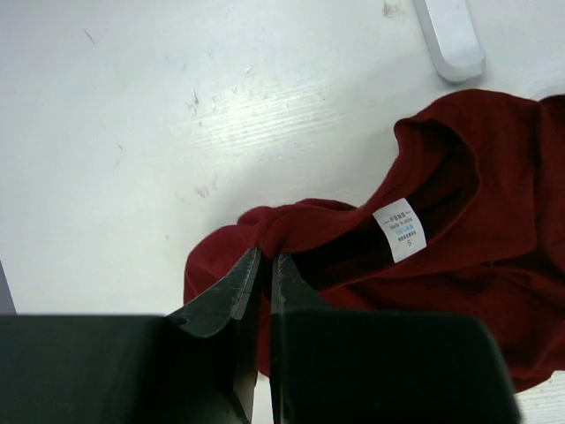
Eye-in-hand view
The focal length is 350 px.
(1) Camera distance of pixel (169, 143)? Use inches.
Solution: Around 13.6 in.
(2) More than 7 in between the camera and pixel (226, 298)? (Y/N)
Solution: N.
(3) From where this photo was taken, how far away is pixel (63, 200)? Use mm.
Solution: Around 378 mm.
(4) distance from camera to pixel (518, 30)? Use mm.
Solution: Around 278 mm.
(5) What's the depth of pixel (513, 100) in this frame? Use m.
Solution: Around 0.240 m.
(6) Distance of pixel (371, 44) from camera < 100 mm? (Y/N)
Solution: N.
